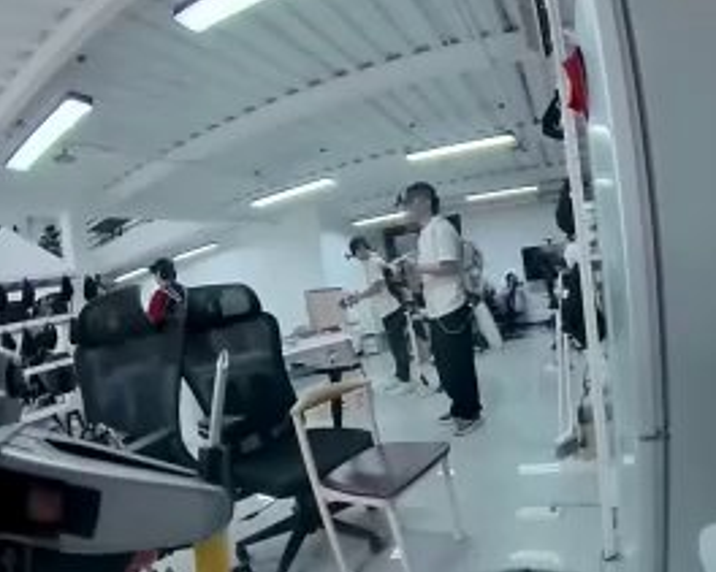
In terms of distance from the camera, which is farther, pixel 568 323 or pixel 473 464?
pixel 473 464

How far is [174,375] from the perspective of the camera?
53.03 inches

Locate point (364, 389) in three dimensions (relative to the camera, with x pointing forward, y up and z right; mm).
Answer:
(1574, -382, 14)

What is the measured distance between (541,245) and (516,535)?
316.9 centimetres

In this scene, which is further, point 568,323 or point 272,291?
point 272,291

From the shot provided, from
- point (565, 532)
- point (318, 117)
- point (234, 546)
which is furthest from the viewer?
point (318, 117)

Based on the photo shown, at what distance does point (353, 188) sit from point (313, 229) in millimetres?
609

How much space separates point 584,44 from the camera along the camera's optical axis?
2.258ft

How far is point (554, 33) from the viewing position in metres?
1.06

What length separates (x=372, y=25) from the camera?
2.87 m

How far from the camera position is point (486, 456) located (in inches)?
79.71

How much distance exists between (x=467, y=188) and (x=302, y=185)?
1.76 metres

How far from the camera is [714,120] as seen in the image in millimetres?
463

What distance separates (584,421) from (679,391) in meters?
1.05

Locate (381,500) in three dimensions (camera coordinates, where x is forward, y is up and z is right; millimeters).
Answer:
(1118, -607, 32)

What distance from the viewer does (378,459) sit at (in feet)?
4.56

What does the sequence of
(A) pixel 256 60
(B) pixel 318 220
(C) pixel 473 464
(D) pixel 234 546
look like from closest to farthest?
(D) pixel 234 546
(C) pixel 473 464
(A) pixel 256 60
(B) pixel 318 220

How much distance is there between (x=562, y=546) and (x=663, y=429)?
917 millimetres

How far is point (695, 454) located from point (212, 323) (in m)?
1.78

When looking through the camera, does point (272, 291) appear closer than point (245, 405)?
No

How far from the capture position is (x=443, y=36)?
9.887ft

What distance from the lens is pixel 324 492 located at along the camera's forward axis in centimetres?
128.6

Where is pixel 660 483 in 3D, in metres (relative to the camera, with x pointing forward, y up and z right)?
(0.497, -0.326, 0.481)
